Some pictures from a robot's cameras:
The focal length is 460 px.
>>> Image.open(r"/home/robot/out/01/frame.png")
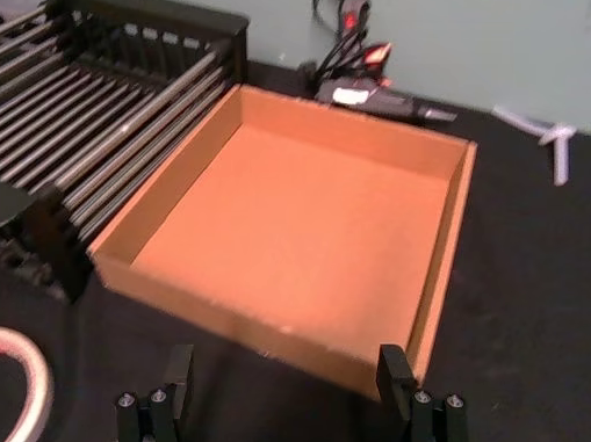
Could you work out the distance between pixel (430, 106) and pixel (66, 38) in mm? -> 367
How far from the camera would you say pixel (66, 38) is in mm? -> 446
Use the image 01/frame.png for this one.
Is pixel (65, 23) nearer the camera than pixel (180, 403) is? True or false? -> false
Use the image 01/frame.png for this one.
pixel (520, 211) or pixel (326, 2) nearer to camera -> pixel (520, 211)
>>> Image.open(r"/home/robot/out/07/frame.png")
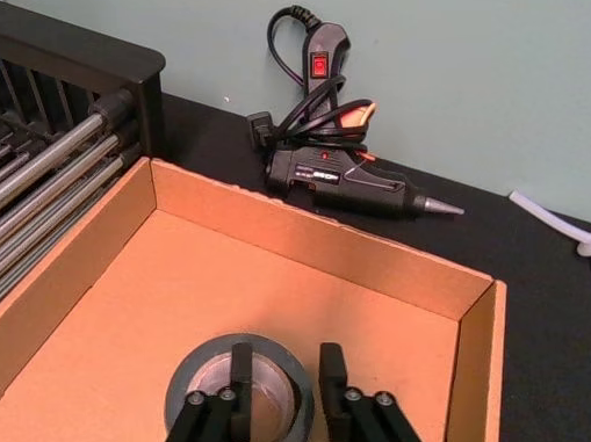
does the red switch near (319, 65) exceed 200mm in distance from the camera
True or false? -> true
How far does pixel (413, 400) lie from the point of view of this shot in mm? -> 218
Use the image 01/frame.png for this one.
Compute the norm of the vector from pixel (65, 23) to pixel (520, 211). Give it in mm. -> 449
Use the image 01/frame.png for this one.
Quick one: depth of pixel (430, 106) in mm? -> 448
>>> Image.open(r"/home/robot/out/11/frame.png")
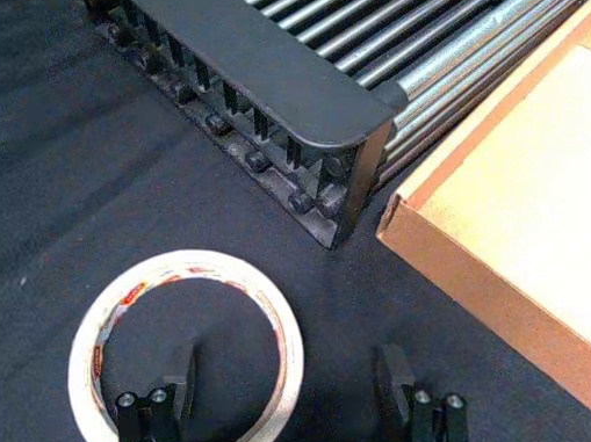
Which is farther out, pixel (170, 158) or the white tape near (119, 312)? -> pixel (170, 158)
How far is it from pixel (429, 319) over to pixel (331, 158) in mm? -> 87
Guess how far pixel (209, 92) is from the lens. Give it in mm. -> 236
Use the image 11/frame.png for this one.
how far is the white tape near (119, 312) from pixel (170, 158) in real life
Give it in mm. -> 87
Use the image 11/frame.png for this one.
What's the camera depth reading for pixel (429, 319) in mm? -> 202
